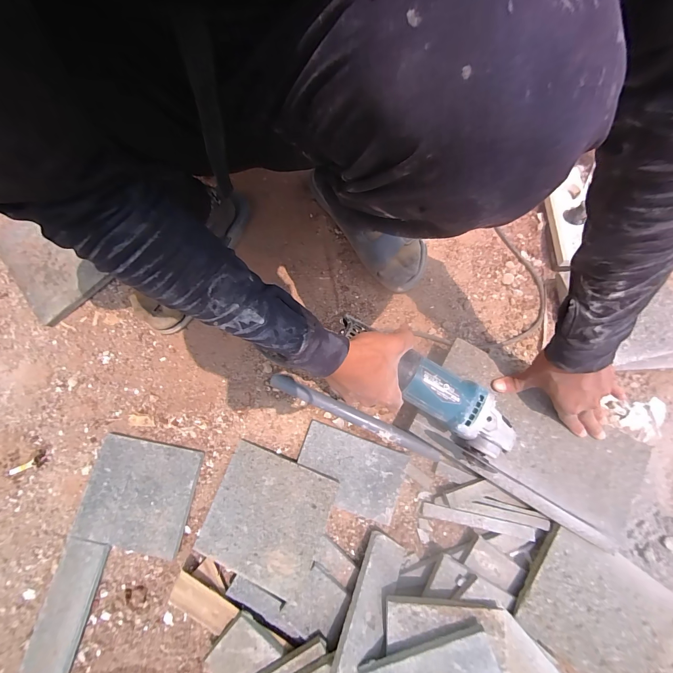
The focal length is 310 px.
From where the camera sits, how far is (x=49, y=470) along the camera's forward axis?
1.512ft

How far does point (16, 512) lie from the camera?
451 mm

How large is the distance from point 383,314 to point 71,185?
0.410 metres

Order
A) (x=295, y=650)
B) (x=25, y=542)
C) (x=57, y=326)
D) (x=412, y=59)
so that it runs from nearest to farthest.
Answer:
(x=412, y=59), (x=295, y=650), (x=25, y=542), (x=57, y=326)

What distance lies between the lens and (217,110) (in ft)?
0.916

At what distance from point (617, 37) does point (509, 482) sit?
0.434m

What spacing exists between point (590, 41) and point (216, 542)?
55.7 centimetres

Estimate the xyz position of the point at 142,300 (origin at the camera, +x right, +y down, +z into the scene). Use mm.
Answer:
(-300, -56, 478)

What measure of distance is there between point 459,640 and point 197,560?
1.130 feet

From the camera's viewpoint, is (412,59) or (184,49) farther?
(184,49)

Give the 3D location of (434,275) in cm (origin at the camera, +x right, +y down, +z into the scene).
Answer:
(17.0, -10.6, 53.6)

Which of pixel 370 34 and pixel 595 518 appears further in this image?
pixel 595 518

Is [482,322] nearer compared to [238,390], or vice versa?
[238,390]

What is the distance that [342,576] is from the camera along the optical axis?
0.415 m

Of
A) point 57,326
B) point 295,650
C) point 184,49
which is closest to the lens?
point 184,49

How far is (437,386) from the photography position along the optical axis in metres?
0.354

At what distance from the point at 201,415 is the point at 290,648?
32.0 centimetres

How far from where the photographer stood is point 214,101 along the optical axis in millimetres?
268

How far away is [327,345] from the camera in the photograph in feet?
0.948

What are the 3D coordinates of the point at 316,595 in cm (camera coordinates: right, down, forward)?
(-2.5, 33.6, 40.2)

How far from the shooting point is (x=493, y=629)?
36.5 centimetres

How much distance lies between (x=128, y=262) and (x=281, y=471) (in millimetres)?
331

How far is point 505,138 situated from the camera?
12.1cm
